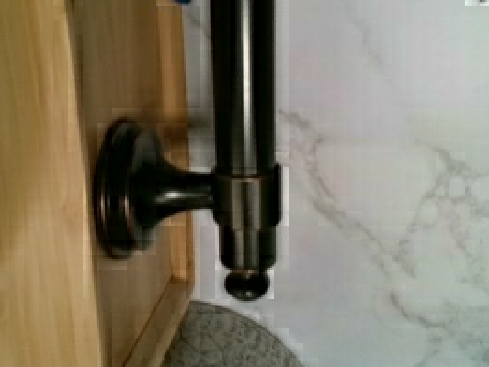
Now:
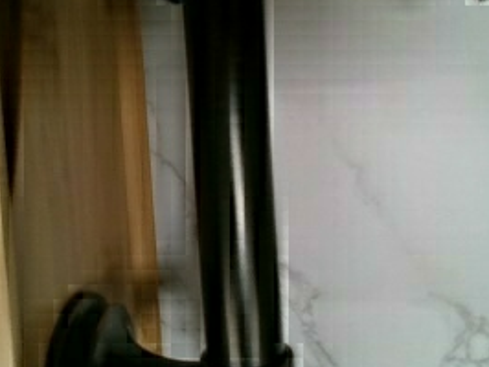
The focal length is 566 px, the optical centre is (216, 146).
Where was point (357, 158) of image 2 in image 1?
[365, 22]
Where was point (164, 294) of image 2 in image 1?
[193, 134]
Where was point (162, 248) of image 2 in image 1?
[192, 101]
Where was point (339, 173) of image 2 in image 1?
[347, 35]
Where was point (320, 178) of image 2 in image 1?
[331, 39]
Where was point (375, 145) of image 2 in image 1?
[382, 10]
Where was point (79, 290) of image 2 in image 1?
[121, 118]
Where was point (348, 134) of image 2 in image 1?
[358, 0]
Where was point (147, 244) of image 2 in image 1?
[179, 92]
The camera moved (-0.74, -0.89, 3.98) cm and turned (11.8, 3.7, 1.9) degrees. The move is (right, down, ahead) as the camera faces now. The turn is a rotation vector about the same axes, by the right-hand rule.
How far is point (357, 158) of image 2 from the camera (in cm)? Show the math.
Same point in image 1: (365, 22)
Lens distortion: small
Corrected for the turn = (365, 22) rotated by (-11.8, -3.7, -1.9) degrees = (321, 137)
Shift in x = 321 - 357 = -36 px
Pixels from centre = 321 - 216 = 105 px
Depth = (focal length * move right - pixels from centre * move ahead) / shift = (566 * (-0.74) - 105 * 3.98) / (-36) = (-418.84 - 417.9) / (-36) = -836.74 / (-36) = 23.2 cm
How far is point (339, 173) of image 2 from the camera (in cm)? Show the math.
Same point in image 1: (347, 35)
Lens distortion: small
Corrected for the turn = (347, 35) rotated by (-11.8, -3.7, -1.9) degrees = (305, 150)
Shift in x = 305 - 339 = -34 px
Pixels from centre = 305 - 216 = 89 px
Depth = (focal length * move right - pixels from centre * move ahead) / shift = (566 * (-0.74) - 89 * 3.98) / (-34) = (-418.84 - 354.22) / (-34) = -773.06 / (-34) = 22.7 cm
